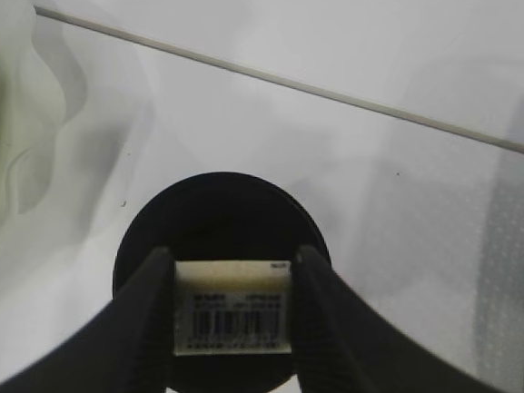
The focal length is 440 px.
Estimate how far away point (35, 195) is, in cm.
28.3
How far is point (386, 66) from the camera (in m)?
0.306
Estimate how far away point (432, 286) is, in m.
0.263
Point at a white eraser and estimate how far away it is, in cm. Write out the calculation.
Pixel: (234, 308)
Edges: (232, 260), (232, 354)
Span in the image = 354 − 260 = 94 px
Actual span ≈ 2.3 cm
Distance from the camera = focal length × actual span ÷ span in the image = 440 × 2.3 ÷ 94 = 10.8 cm
